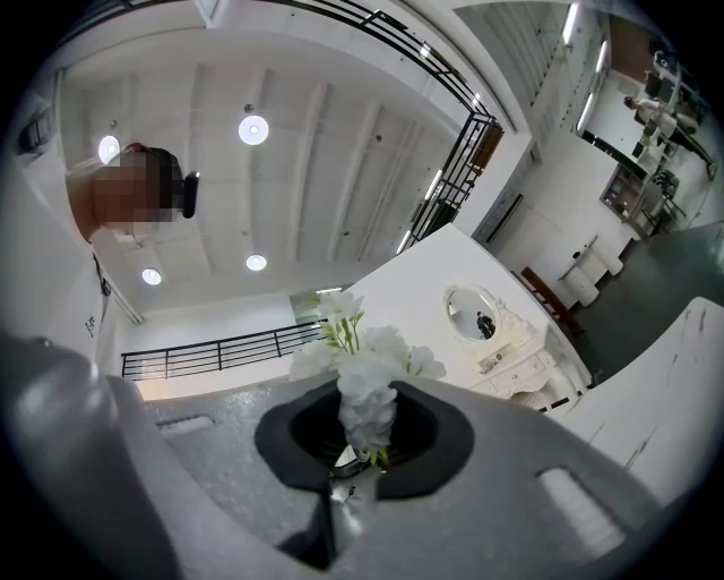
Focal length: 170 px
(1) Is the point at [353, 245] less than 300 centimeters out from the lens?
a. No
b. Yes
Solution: a
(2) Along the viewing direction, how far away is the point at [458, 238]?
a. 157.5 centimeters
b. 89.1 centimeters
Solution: a
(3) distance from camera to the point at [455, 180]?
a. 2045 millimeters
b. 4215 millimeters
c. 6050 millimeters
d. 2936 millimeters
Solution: d
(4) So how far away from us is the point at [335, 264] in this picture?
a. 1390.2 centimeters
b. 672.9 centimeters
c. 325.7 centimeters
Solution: b
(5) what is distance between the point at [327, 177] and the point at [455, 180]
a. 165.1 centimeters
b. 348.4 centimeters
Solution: b
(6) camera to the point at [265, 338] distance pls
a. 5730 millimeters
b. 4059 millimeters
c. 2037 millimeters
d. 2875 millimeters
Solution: b
